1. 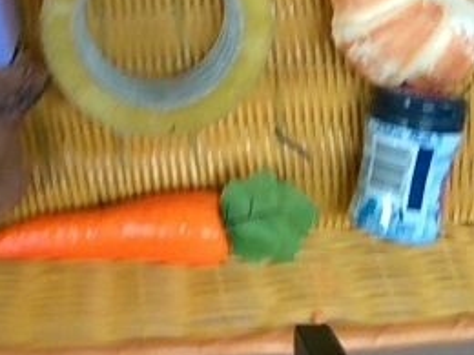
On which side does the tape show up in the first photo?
left
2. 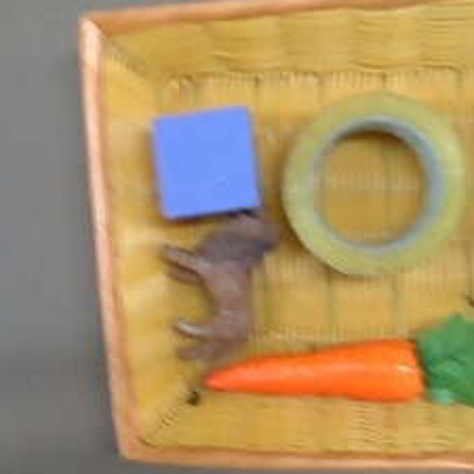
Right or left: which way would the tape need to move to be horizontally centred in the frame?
left
